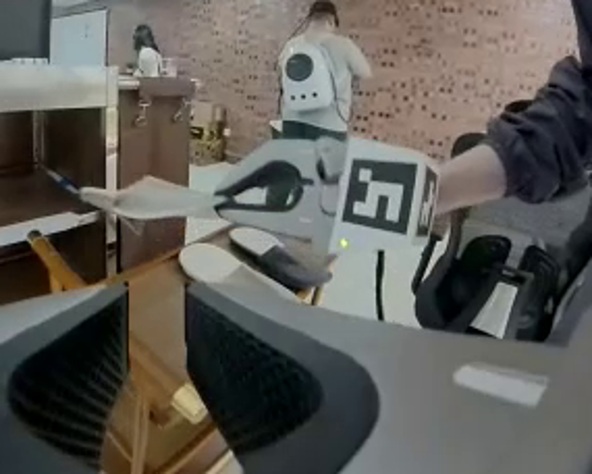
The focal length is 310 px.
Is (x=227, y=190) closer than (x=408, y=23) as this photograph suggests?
Yes

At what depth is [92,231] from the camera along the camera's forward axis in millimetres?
613

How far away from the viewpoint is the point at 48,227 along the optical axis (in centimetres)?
48.4

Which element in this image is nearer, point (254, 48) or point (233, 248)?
point (233, 248)

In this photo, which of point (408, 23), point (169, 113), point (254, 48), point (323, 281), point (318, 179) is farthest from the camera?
point (254, 48)

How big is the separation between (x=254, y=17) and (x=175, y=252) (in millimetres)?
3656

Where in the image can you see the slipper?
(121, 200)

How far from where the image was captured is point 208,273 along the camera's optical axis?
26.21 inches

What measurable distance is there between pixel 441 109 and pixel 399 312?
6.818 ft

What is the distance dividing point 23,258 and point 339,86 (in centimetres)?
200.8

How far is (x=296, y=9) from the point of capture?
3.055 metres

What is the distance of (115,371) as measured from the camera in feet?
0.331

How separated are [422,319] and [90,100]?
1179 mm

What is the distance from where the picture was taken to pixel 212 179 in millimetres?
3260

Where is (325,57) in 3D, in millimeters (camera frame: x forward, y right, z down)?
(1847, 252, -1094)

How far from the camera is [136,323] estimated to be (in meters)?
0.515

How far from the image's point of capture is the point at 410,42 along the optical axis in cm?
287.5

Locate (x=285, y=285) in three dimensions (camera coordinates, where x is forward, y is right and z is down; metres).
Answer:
(0.723, -0.020, 0.105)
